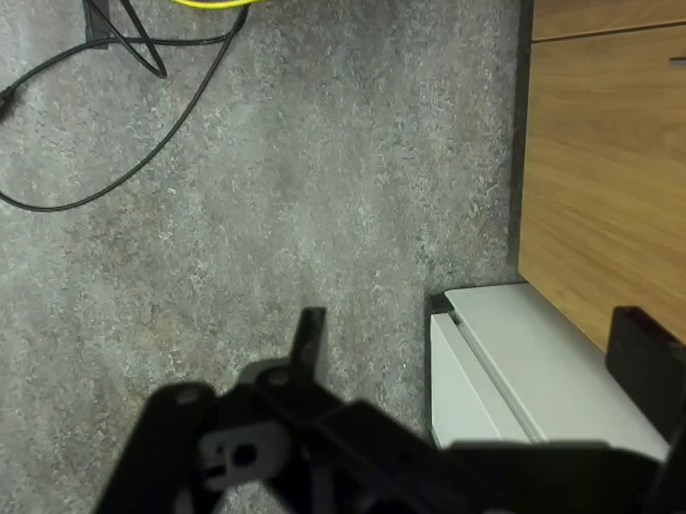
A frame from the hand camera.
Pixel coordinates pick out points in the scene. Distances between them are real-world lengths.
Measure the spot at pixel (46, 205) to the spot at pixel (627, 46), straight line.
111.3 centimeters
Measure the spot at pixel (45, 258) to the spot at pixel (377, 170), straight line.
75.5 centimeters
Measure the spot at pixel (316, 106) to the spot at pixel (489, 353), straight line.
59.8 centimeters
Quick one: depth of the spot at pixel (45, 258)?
118.1 centimeters
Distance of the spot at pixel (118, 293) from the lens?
121.5 centimeters
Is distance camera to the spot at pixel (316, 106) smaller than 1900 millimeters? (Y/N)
Y
